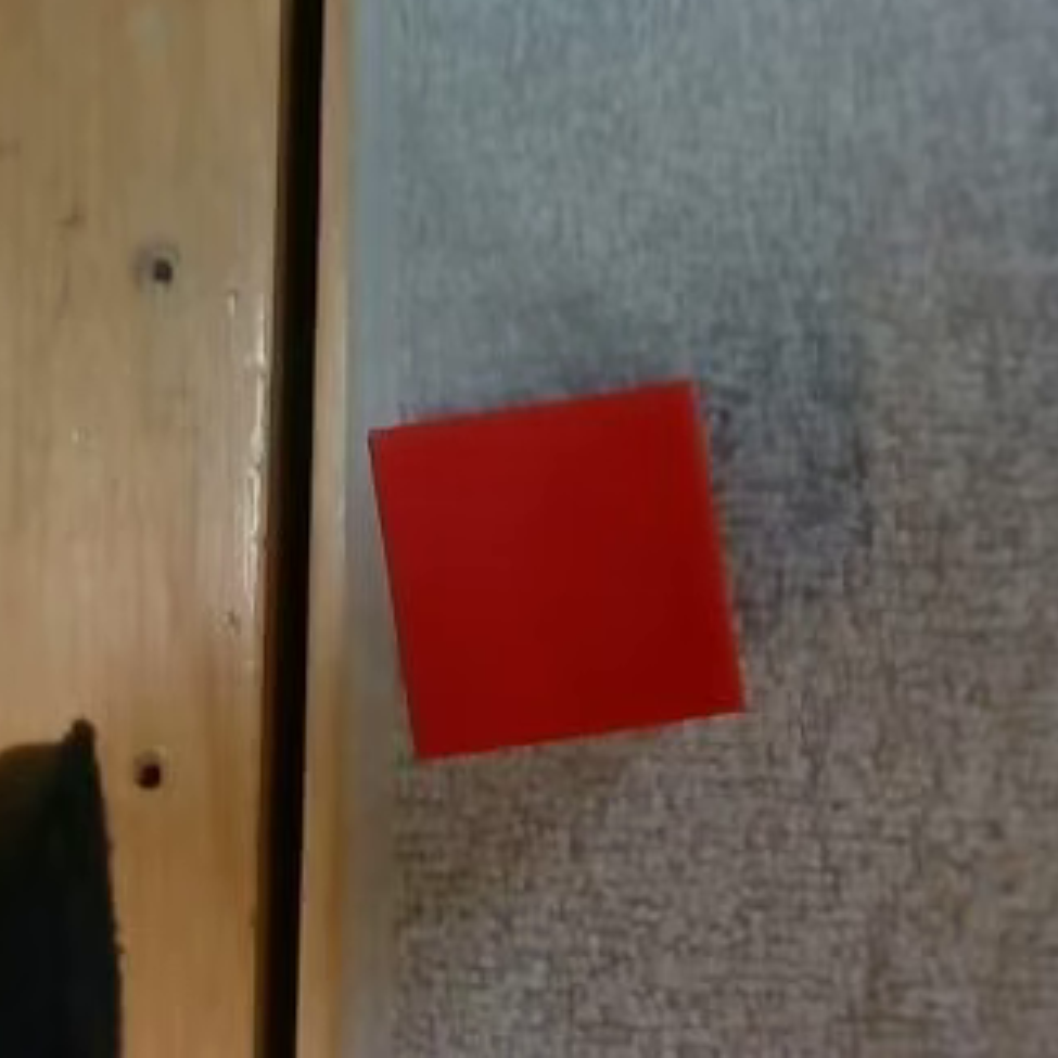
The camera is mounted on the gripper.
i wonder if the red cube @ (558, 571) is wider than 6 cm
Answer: no
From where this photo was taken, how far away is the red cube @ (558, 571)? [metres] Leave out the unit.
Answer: 0.23
